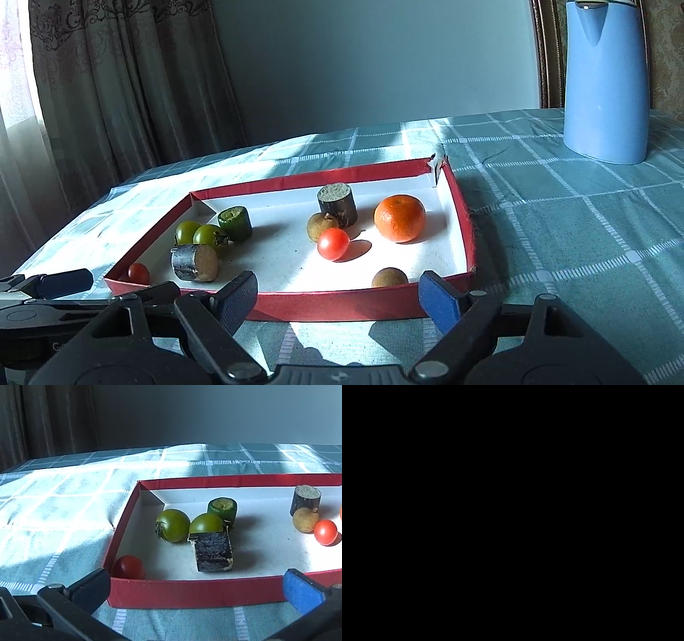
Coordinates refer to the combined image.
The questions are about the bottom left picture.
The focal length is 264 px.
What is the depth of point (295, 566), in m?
0.230
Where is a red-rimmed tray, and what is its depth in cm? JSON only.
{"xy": [197, 594], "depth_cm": 17.8}
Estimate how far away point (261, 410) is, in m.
1.054
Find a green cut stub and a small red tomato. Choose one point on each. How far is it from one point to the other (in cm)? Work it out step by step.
Green cut stub: at (221, 509), depth ≈ 26.8 cm
Small red tomato: at (130, 566), depth ≈ 20.4 cm
Gap across the image ≈ 9.1 cm
Depth gap = 26.8 - 20.4 = 6.4 cm
Straight-line distance = √(gap across the image² + depth gap²) = √(9.1² + 6.4²) = 11.1 cm
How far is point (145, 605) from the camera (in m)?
0.187
